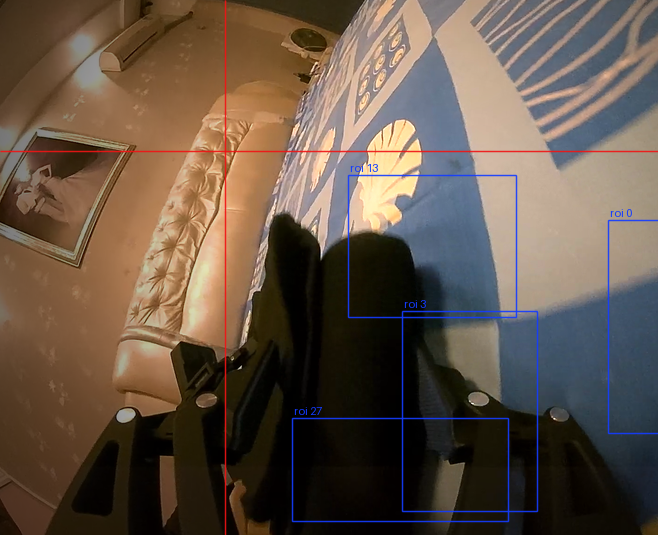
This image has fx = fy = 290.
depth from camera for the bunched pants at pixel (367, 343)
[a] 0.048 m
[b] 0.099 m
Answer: [b]
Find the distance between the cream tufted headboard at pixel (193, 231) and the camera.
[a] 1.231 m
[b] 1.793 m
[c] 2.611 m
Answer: [a]
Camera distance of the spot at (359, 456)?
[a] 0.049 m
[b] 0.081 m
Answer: [b]
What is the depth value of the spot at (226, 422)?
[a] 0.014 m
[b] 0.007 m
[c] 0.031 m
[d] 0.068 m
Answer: [d]
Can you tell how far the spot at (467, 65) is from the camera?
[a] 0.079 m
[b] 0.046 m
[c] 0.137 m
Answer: [c]
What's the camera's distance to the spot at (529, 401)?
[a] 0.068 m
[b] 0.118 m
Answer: [a]
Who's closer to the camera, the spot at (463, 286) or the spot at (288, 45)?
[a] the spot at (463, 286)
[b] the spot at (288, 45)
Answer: [a]
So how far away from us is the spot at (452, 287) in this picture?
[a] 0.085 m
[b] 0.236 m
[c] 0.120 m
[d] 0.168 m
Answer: [c]
